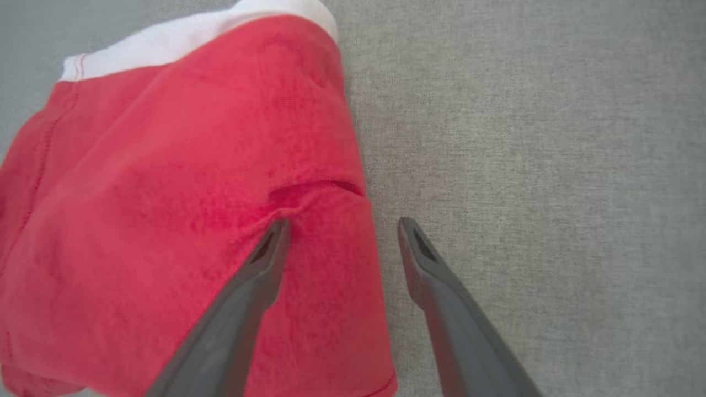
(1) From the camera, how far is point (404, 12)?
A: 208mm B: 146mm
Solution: B
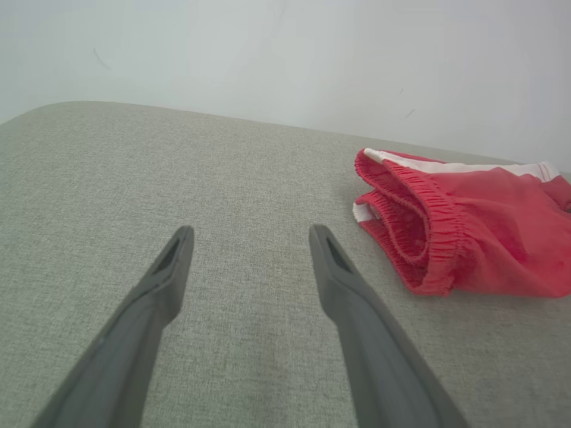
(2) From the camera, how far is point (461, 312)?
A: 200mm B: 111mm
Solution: A
